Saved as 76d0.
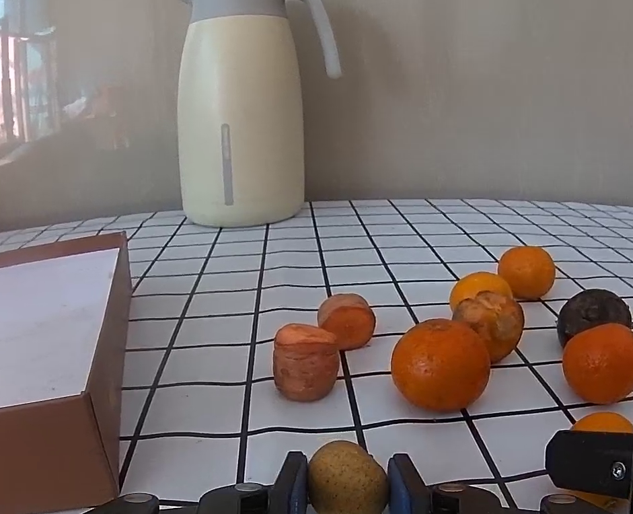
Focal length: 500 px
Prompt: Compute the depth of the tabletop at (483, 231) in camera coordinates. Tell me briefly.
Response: The camera is 0.48 m from the tabletop at (483, 231).

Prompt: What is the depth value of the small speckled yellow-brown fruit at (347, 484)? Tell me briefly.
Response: The small speckled yellow-brown fruit at (347, 484) sits about 0.12 m away.

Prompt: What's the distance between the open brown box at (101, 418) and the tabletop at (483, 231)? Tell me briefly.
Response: It comes to 0.41 m.

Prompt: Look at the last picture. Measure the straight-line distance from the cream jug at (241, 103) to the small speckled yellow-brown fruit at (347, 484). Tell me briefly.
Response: Looks like 0.41 m.

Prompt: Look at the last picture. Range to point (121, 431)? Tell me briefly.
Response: Point (121, 431) sits about 0.19 m away.

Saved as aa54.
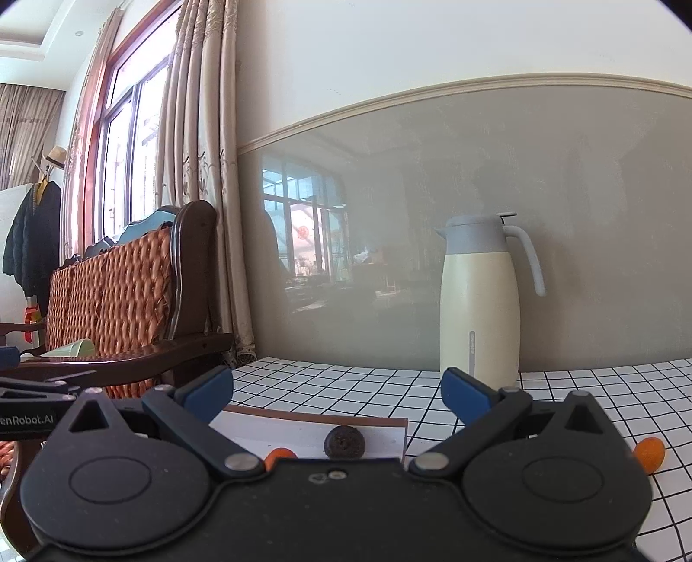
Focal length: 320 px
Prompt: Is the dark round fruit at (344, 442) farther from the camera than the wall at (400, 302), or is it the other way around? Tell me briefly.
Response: Probably the wall.

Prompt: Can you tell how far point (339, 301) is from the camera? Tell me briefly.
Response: That's 0.70 m.

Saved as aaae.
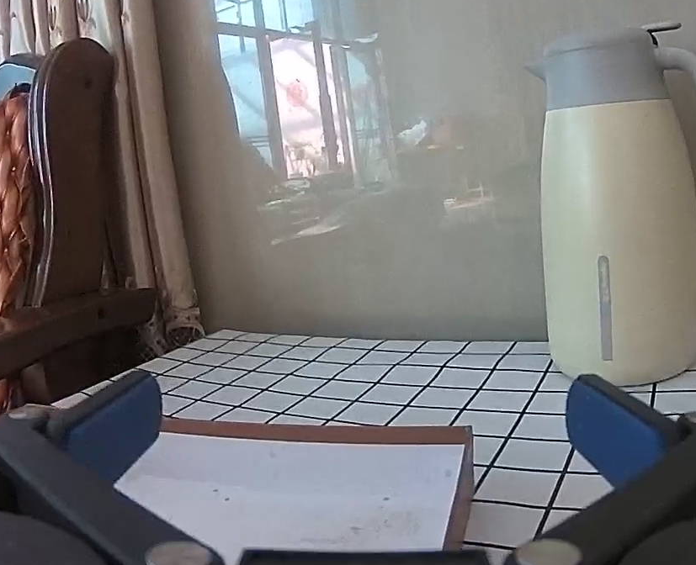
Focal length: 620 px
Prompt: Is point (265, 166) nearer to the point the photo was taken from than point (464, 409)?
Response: no

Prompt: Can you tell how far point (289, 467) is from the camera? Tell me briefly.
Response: Close to 0.37 m.

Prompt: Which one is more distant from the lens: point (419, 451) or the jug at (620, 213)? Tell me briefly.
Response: The jug at (620, 213).

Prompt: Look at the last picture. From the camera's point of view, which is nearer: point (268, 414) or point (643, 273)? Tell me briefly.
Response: Should be point (643, 273).

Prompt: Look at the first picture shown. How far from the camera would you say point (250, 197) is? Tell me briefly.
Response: Approximately 0.49 m.

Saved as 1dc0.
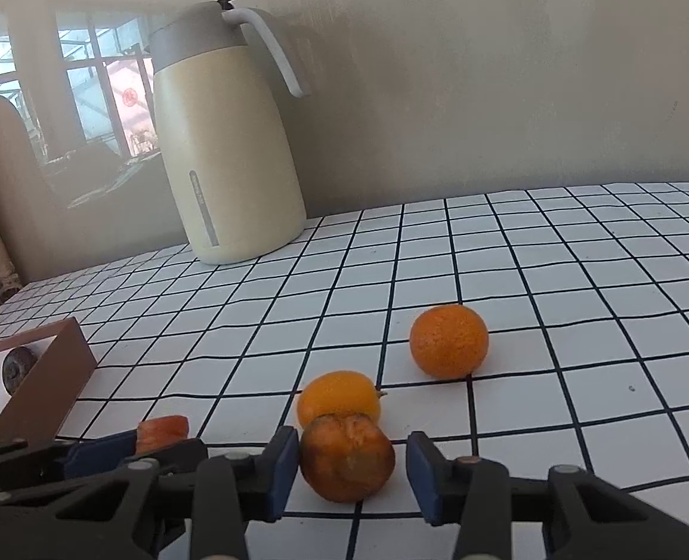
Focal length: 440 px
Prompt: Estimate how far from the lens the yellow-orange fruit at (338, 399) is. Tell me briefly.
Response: Its depth is about 0.18 m.

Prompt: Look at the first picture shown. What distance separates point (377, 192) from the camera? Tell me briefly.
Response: Around 0.64 m.

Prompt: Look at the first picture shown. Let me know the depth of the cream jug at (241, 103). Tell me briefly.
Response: Somewhere near 0.47 m.

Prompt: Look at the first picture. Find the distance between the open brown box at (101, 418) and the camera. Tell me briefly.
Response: Roughly 0.15 m.

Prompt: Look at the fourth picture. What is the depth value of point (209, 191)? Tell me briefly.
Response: Somewhere near 0.41 m.

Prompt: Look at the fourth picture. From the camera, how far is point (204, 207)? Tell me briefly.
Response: Approximately 0.42 m.

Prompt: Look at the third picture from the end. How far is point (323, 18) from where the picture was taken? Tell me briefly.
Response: Maybe 0.66 m.

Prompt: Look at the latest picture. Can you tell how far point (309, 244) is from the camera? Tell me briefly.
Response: Its depth is about 0.45 m.

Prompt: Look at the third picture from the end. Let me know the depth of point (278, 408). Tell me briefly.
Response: That's 0.47 m.

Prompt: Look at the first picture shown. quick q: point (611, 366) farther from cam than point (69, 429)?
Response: yes

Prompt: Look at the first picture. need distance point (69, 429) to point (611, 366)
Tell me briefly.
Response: I'd say 0.21 m.

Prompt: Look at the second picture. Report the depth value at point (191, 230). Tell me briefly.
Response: Depth: 0.71 m.

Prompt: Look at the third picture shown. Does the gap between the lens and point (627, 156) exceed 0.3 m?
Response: yes

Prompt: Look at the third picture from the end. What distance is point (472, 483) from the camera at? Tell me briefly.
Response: Roughly 0.05 m.

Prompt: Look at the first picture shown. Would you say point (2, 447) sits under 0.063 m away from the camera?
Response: no

